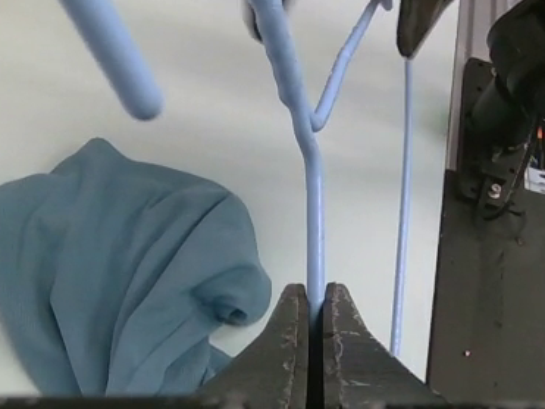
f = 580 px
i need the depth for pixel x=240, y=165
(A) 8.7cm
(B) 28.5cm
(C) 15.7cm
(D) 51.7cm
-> D
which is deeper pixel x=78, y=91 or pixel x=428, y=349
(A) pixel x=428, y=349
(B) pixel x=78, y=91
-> B
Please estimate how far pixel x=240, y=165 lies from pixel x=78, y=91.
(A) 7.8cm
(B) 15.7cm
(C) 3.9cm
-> B
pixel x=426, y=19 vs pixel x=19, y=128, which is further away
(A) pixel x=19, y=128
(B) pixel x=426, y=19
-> A
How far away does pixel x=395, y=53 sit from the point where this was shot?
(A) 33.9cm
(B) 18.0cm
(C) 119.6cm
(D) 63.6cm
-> D
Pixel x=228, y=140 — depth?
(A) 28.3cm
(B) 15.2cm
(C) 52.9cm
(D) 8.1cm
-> C
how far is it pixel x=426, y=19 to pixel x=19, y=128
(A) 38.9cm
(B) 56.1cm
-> A
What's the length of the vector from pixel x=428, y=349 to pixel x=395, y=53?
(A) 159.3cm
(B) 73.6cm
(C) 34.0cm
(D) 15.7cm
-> C
